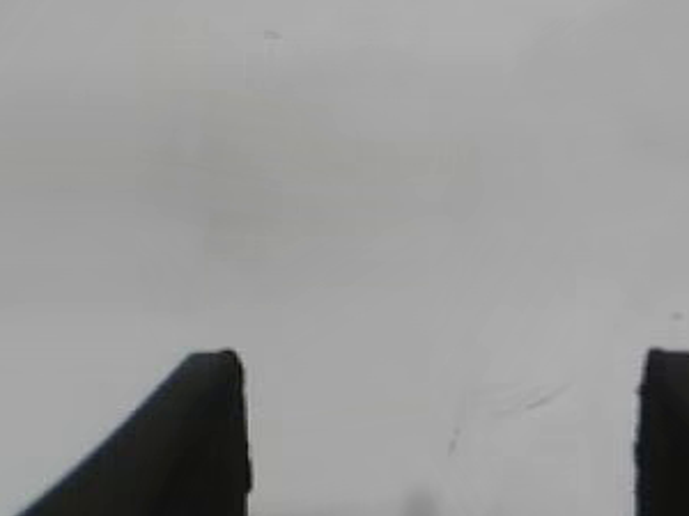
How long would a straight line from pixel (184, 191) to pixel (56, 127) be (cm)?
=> 3.5 centimeters
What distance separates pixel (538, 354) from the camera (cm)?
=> 26.7 centimeters
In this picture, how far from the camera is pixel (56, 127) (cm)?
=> 28.6 centimeters
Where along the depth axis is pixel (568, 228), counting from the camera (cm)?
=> 27.5 centimeters
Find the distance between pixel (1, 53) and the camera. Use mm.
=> 292 millimeters
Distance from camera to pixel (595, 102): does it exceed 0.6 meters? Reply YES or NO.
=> NO
